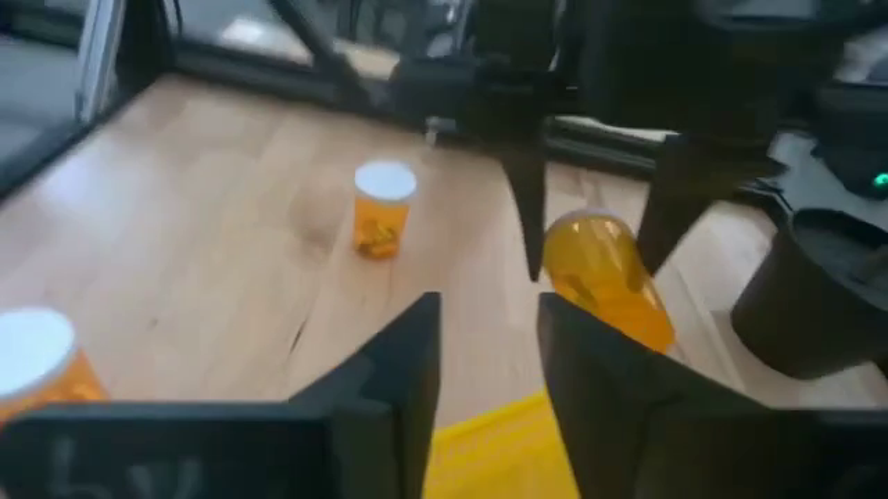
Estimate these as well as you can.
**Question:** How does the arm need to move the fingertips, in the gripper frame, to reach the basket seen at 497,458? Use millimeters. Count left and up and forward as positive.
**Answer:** [-20, -142, 97]

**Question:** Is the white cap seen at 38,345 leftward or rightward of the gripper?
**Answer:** left

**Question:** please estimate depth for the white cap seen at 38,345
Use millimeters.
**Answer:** 194

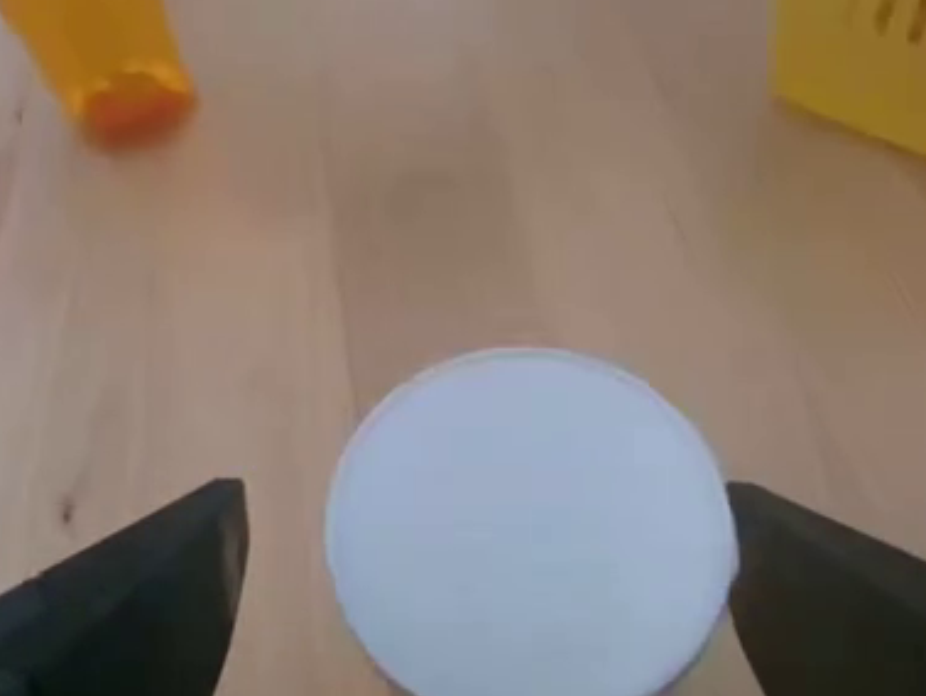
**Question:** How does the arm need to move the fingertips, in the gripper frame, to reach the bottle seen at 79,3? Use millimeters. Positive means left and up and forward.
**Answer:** [95, 78, 128]

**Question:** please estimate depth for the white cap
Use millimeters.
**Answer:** 92

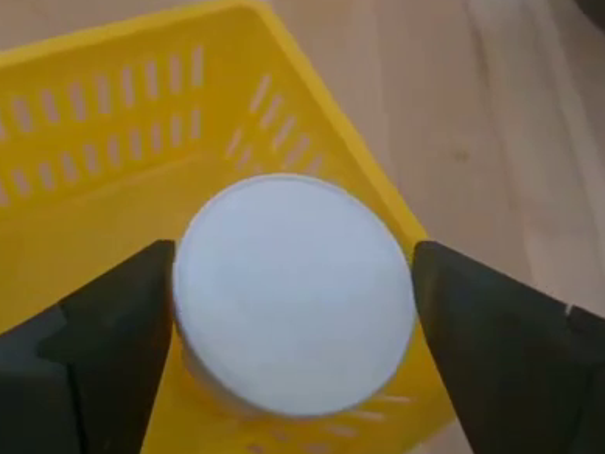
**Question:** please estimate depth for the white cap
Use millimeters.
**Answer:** 90

